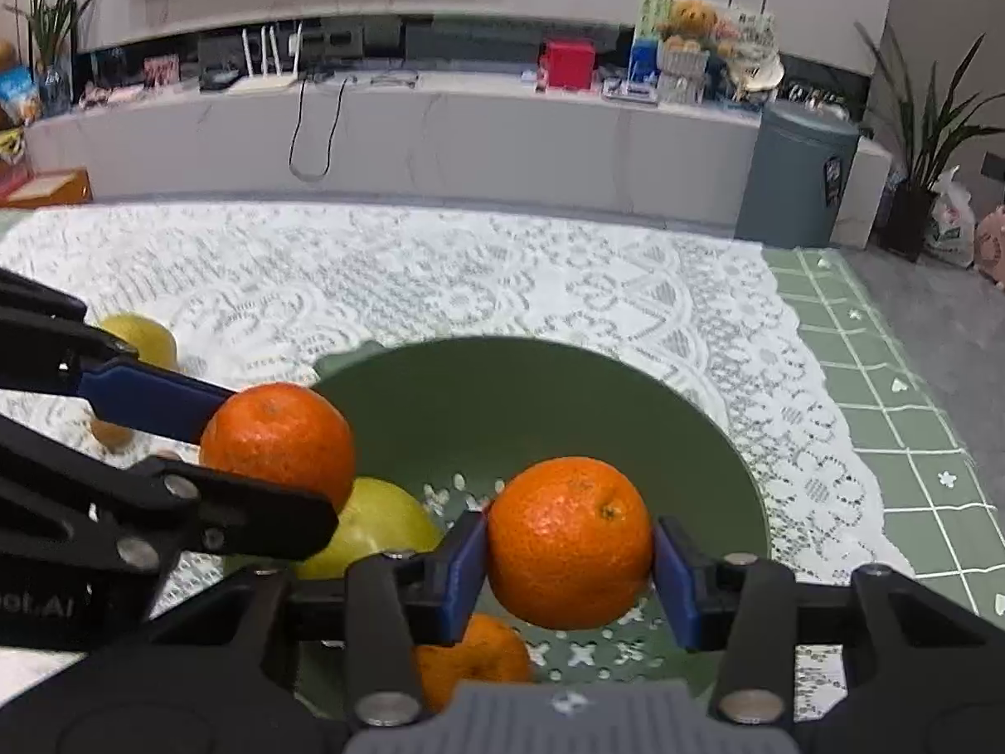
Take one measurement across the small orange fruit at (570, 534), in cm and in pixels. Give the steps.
Physical span ≈ 4.0 cm
Edge pixels: (570, 457), (570, 629)
Span in pixels = 629 - 457 = 172 px
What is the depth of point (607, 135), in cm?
149.2
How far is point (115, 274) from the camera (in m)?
0.454
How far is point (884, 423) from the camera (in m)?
0.395
